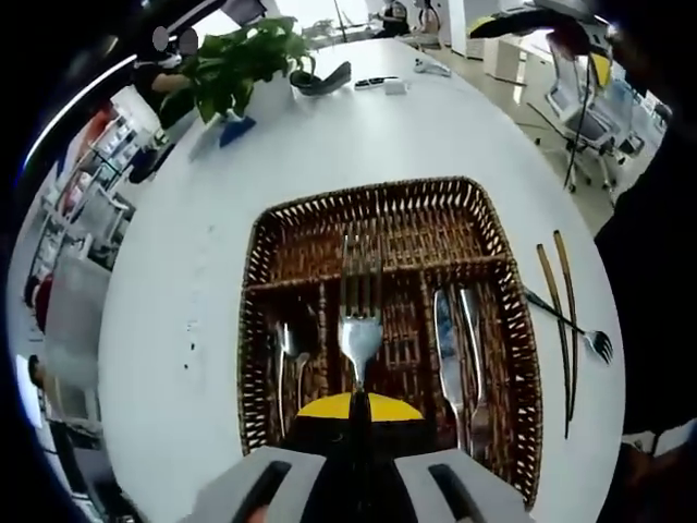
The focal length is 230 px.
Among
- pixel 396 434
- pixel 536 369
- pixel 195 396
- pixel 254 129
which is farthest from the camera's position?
pixel 254 129

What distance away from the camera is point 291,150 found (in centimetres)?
36.0

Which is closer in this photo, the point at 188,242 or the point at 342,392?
the point at 342,392

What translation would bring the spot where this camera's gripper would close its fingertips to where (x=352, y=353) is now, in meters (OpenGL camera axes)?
(-0.002, 0.011, 0.003)

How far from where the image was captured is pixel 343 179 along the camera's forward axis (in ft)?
0.987

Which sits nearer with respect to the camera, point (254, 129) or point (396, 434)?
point (396, 434)

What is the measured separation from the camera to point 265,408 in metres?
0.192

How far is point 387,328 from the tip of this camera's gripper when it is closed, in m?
0.088

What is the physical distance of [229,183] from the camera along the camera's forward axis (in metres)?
0.364

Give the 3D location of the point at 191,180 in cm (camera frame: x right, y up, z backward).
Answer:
(-43.6, 26.0, -42.5)

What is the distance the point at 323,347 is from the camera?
177 mm

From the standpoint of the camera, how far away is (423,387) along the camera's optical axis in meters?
0.182

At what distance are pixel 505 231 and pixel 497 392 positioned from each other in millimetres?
180

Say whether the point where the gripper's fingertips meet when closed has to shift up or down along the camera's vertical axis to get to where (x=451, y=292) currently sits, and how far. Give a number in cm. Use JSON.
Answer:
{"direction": "up", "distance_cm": 4.0}

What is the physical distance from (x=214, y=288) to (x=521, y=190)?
0.454 metres

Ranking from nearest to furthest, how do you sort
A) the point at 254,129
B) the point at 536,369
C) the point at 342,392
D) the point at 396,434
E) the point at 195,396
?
the point at 396,434
the point at 536,369
the point at 342,392
the point at 195,396
the point at 254,129

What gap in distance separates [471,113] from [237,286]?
0.517 m

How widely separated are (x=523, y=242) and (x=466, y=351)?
150 mm

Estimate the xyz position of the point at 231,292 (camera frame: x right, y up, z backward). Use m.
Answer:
(-0.169, -0.014, -0.265)

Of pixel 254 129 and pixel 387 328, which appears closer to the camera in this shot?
pixel 387 328

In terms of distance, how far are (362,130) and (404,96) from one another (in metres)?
0.181

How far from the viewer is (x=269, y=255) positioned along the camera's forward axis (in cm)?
25.1

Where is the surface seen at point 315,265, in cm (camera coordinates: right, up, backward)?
(-5.0, 1.8, -24.9)

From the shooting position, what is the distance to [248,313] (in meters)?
0.201

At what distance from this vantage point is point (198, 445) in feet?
0.632

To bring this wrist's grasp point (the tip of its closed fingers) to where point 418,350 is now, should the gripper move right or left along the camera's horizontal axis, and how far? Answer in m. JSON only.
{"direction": "right", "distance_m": 0.054}

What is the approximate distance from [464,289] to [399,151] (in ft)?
0.759
